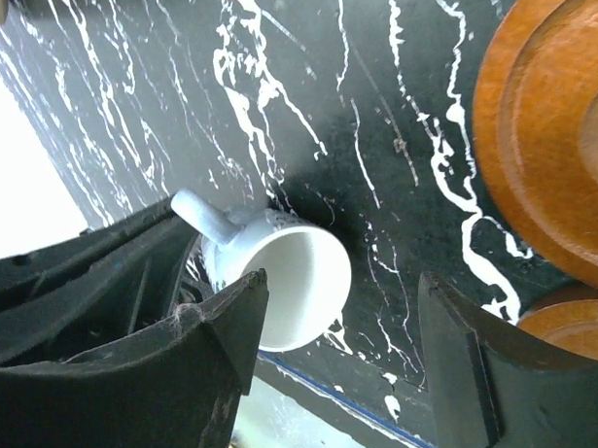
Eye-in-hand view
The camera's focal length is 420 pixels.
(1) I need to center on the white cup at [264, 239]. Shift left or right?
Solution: left
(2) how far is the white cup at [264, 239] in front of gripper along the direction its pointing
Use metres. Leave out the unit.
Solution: 0.042
